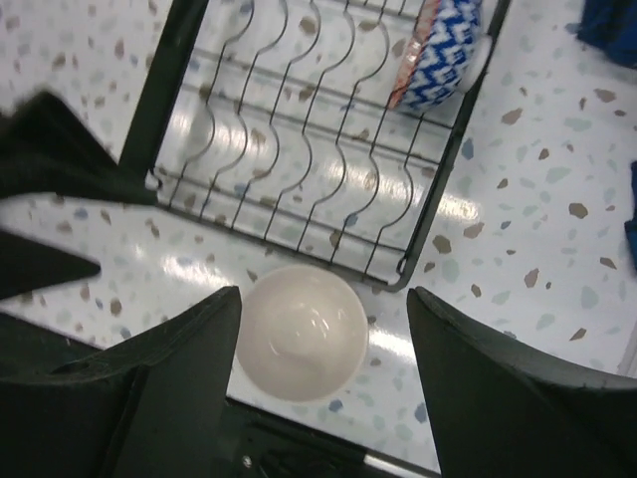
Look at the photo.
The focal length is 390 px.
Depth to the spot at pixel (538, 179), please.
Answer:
15 in
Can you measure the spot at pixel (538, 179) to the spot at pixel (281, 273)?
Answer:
11 in
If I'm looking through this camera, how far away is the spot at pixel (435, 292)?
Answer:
16 in
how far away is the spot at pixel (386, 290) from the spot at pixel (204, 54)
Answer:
13 in
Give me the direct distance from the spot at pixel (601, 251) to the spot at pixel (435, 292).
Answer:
7 in
